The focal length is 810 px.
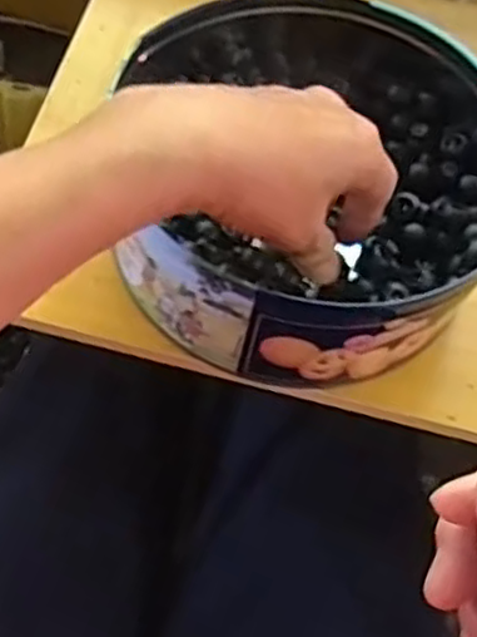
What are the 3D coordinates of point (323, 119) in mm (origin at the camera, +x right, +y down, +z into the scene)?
(33, -78, 327)

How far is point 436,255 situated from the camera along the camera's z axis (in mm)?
416

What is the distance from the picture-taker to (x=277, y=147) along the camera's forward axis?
0.304 meters

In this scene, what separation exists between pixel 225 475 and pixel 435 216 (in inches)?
8.50

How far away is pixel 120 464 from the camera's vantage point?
0.526m

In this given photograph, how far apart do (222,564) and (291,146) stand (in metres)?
0.279

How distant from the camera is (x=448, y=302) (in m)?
0.356

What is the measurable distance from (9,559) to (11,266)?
0.878 feet

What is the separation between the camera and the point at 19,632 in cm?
45.8

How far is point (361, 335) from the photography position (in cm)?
35.7

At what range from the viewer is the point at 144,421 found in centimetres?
53.6

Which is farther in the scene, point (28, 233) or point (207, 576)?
point (207, 576)

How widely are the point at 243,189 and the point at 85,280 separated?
146mm

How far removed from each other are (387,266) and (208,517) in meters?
0.212

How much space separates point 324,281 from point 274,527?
0.161 meters

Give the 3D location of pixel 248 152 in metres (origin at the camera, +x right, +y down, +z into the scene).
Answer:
(0.003, -0.060, 0.297)

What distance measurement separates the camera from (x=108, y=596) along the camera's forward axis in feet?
1.635

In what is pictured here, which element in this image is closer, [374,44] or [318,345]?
[318,345]

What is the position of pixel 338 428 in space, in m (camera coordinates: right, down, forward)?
(0.057, 0.064, 0.478)

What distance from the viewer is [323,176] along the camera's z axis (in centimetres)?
32.7

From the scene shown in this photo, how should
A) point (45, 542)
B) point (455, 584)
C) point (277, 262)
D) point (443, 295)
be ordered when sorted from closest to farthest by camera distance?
point (455, 584) → point (443, 295) → point (277, 262) → point (45, 542)

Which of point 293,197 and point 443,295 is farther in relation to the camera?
point 443,295

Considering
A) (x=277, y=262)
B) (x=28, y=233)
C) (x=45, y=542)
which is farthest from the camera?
(x=45, y=542)
